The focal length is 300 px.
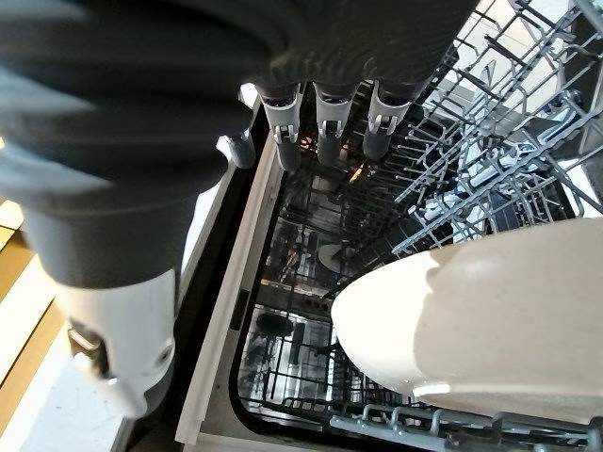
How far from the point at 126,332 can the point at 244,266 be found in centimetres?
24.1

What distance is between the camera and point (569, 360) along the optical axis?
0.247 ft

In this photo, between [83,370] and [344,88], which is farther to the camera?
[344,88]

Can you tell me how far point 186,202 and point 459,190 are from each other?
41.4 cm

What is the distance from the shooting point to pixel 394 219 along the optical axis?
540 millimetres

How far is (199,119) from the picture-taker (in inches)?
2.07

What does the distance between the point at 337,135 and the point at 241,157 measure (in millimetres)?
59

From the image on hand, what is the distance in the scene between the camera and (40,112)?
0.043m

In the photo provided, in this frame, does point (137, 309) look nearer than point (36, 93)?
No

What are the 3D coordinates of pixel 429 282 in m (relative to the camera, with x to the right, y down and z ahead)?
(0.047, 0.014, 0.099)

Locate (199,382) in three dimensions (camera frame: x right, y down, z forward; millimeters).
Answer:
(-69, 111, 233)

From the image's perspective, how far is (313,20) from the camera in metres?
0.057

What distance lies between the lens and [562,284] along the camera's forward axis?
0.076 m

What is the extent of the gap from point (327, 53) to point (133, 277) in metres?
0.065

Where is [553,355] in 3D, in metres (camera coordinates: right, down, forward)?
(0.070, 0.030, 0.077)

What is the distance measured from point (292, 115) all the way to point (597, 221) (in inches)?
5.03

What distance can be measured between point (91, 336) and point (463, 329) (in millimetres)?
102

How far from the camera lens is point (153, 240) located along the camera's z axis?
0.061m

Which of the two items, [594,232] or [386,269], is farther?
[386,269]

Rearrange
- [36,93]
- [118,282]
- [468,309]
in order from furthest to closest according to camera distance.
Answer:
[468,309]
[118,282]
[36,93]

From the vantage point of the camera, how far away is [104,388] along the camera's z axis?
7.6cm

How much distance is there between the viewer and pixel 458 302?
0.306 feet

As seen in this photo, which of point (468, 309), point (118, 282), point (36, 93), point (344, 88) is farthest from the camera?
point (344, 88)
